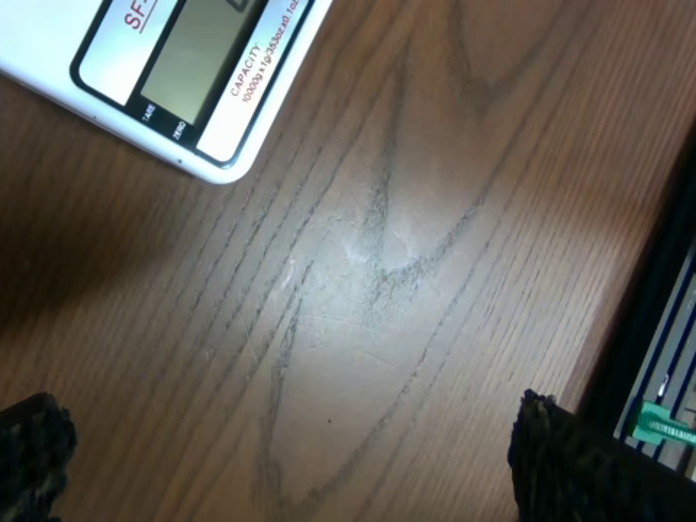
On the wrist camera, does the arm need to shift up or down to be pointed dead at the white scale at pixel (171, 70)? up
Along the gripper's pointing direction, how far is the fingertip plane from the white scale in centimeters? Digits only. 8.5
Is the white scale left or right of the robot hand? left
